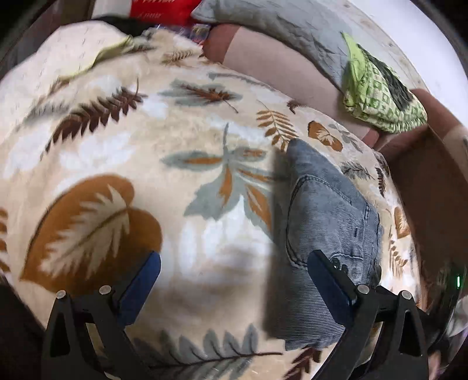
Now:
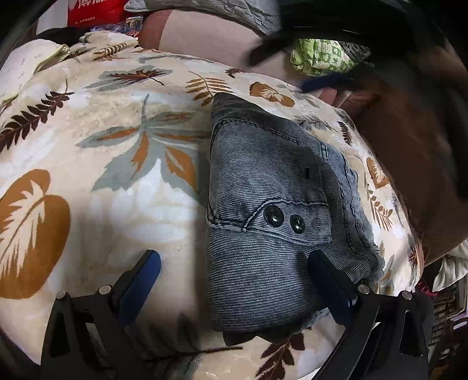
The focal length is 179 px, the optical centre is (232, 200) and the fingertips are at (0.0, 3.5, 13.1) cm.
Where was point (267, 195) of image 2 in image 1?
[334, 250]
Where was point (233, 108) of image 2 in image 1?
[312, 163]
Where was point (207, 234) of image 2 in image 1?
[290, 270]
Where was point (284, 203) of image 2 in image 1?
[341, 256]
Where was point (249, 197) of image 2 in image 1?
[324, 250]
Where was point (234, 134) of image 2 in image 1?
[315, 193]
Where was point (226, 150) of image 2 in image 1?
[310, 207]
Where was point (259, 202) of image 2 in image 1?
[329, 255]
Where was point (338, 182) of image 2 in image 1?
[371, 241]
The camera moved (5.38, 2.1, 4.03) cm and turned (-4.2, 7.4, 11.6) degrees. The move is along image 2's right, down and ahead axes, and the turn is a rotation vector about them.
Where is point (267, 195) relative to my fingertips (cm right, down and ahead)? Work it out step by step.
Match in image 1: (334, 250)
Lens distortion: too large to triangulate
Depth ≈ 11.8 cm
Right of the camera = (x - centre x) × depth / focal length = (267 - 232) × 11.8 / 179 = 2.3 cm
Down from the camera = (y - centre y) × depth / focal length = (195 - 200) × 11.8 / 179 = -0.3 cm
Offset = (right, down, depth) - fingertips = (2.3, -0.3, 11.8) - (0.0, 3.5, 13.1) = (2.3, -3.8, -1.3) cm
Would the fingertips close on that exact spot? no
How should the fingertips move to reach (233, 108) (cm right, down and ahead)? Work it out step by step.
Match in image 1: (312, 163)
Lens distortion: too large to triangulate
Depth ≈ 17.2 cm
Right of the camera ≈ 0.1 cm
Down from the camera ≈ -9.7 cm
Offset = (right, down, depth) - fingertips = (0.1, -9.7, 17.2) - (0.0, 3.5, 13.1) = (0.1, -13.2, 4.1) cm
Would the fingertips close on that exact spot? no
